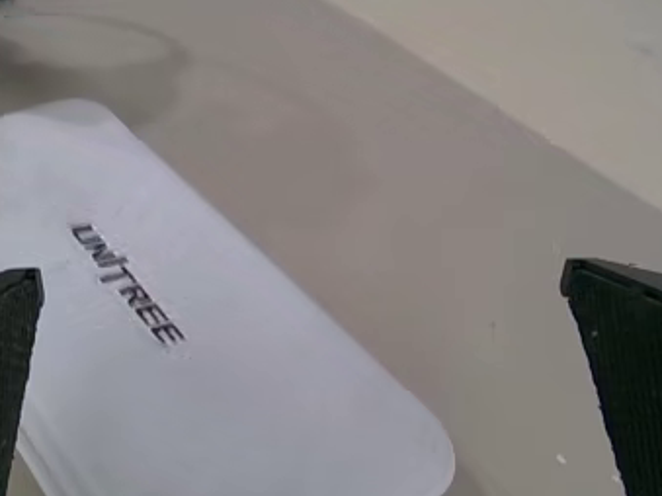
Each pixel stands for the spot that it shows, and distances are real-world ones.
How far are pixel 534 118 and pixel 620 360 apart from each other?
0.316 meters

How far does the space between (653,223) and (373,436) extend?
0.188 metres

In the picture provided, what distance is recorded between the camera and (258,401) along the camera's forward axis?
206mm

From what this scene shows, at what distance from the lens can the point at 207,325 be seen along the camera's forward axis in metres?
0.226

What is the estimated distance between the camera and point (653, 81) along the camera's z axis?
44.3 cm

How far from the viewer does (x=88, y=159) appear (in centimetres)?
28.1

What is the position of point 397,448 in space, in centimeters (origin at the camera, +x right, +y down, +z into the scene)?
(1.6, 5.1, 20.0)

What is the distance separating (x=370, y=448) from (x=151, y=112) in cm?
21.2

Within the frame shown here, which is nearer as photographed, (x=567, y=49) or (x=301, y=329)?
(x=301, y=329)

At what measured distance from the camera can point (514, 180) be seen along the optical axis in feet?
1.136

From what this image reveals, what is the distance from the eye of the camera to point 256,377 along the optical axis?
0.697ft

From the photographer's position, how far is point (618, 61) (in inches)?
18.00

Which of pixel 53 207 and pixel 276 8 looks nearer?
pixel 53 207

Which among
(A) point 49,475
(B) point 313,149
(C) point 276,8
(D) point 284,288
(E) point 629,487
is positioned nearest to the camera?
(E) point 629,487

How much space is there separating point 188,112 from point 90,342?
0.169 metres

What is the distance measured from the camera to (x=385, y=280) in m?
0.281

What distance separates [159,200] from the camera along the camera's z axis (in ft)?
0.878

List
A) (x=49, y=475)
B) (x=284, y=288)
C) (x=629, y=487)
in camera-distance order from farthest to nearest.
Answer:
(x=284, y=288) > (x=49, y=475) > (x=629, y=487)

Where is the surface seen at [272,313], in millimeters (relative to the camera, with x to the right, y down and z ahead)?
(-18, 20, 234)

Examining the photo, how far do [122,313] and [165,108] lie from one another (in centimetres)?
15.6

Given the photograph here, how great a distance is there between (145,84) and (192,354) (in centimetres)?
19.6

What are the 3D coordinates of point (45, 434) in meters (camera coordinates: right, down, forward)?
(-0.072, 0.047, 0.188)

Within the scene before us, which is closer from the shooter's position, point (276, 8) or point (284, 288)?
point (284, 288)
